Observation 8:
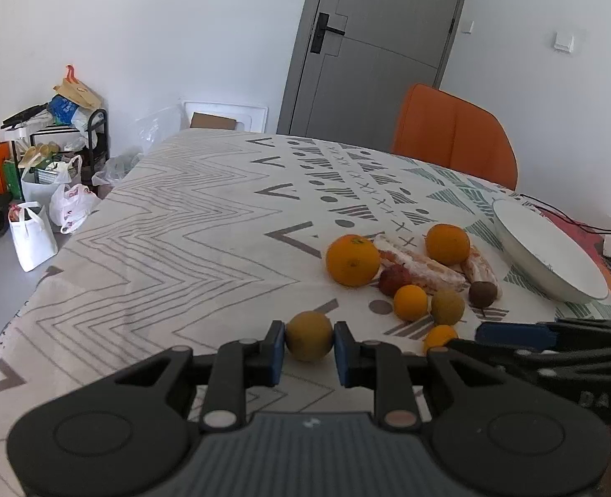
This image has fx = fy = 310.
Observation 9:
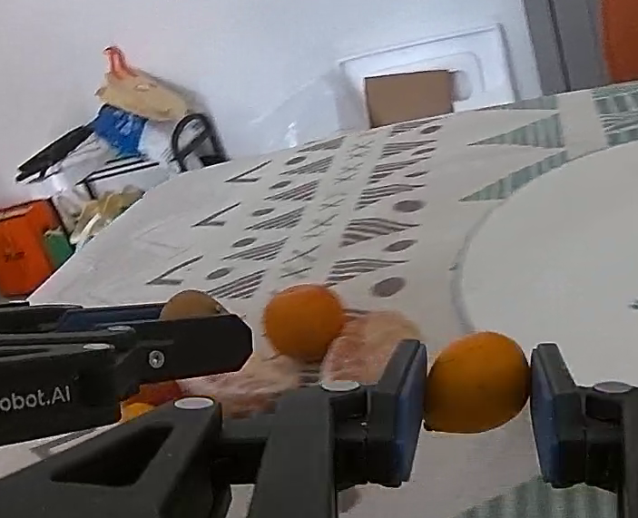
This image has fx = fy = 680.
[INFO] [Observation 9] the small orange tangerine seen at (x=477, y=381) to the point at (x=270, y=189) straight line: 451 millimetres.
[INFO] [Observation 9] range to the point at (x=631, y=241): 304 millimetres.
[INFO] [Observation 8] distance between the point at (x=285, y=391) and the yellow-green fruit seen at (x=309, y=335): 32 millimetres.
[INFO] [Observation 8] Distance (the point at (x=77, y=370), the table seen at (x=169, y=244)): 115 millimetres.
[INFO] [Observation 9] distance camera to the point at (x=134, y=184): 2023 millimetres.
